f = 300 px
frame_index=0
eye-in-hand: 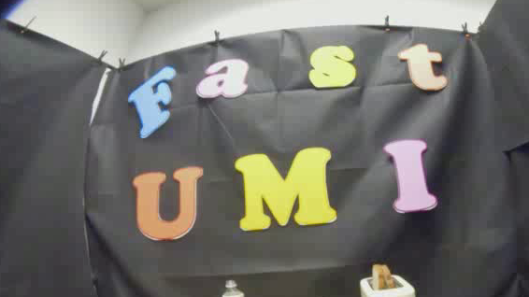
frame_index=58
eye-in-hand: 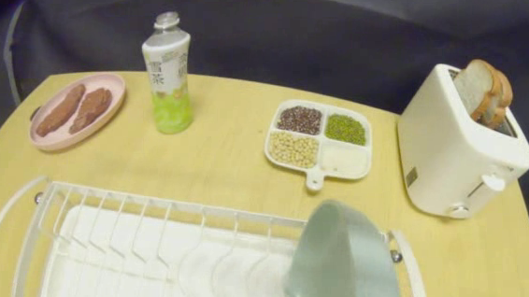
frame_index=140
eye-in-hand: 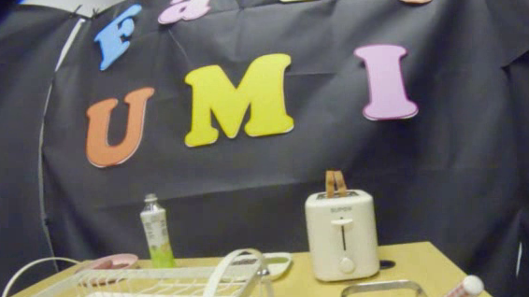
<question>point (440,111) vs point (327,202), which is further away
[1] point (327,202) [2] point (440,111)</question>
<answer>2</answer>
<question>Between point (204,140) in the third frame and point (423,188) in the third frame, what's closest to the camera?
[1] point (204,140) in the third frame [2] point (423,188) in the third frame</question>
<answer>2</answer>
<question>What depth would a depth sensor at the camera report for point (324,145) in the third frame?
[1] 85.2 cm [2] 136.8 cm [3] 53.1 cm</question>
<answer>1</answer>
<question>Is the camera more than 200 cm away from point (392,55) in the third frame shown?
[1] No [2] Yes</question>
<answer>1</answer>
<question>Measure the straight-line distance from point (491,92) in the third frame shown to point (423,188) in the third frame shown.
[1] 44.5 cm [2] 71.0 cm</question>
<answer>1</answer>
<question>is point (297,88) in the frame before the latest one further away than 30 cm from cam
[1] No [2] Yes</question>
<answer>2</answer>
